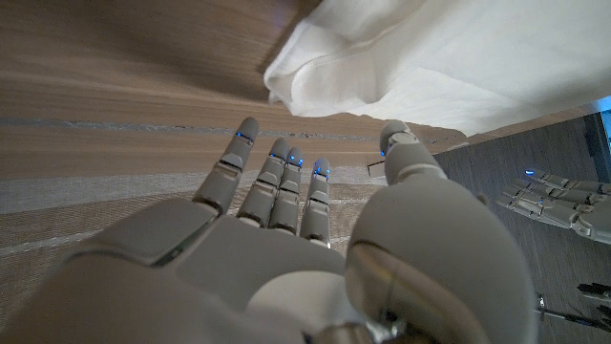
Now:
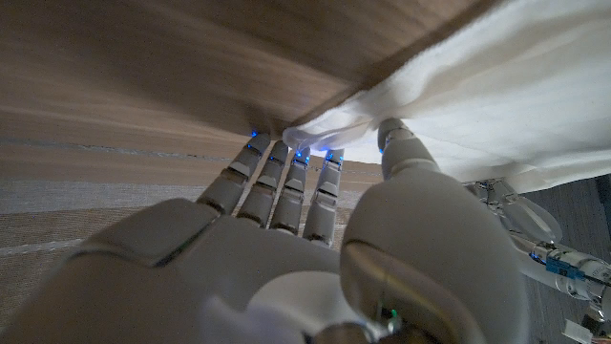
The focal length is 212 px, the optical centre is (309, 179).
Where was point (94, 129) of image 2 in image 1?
[76, 95]
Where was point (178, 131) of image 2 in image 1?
[160, 91]
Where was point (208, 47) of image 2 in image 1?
out of view
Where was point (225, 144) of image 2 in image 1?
[211, 107]
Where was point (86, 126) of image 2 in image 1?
[66, 92]
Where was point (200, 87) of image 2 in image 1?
[173, 22]
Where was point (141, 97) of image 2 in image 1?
[116, 43]
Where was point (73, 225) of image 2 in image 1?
[71, 220]
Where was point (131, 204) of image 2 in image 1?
[127, 195]
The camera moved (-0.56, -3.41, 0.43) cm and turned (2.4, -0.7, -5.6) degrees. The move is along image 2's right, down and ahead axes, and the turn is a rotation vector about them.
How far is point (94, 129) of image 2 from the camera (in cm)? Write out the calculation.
Match in image 1: (76, 95)
Lens distortion: small, but non-square pixels can throw off triangulation
Depth ≈ 16.4 cm
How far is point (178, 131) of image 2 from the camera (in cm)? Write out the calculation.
Match in image 1: (160, 91)
Lens distortion: small, but non-square pixels can throw off triangulation
Depth ≈ 17.2 cm
